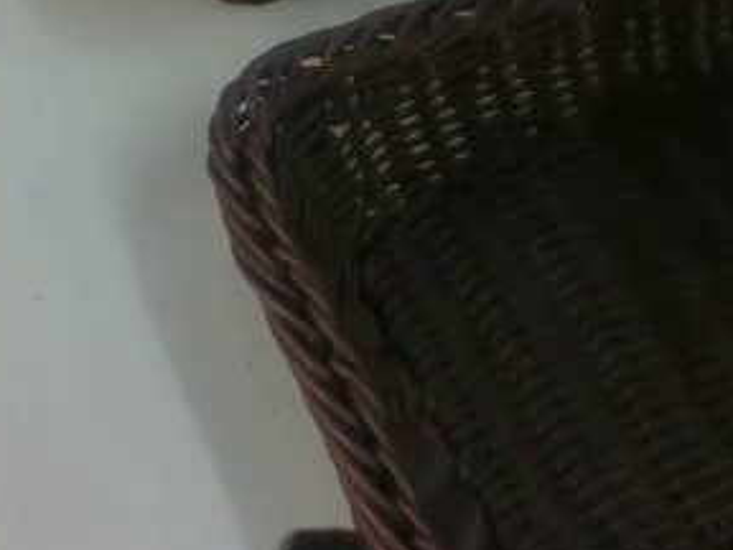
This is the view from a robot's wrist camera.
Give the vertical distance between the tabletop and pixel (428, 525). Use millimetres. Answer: 62 mm.
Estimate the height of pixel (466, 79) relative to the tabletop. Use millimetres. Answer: 42 mm.
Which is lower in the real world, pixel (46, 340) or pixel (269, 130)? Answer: Pixel (46, 340).
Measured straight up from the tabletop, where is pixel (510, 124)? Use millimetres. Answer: 23 mm.
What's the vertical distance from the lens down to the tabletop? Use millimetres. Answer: 402 mm.
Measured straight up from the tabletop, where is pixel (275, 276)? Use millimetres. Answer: 62 mm.
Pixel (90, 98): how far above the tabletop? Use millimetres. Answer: 0 mm.
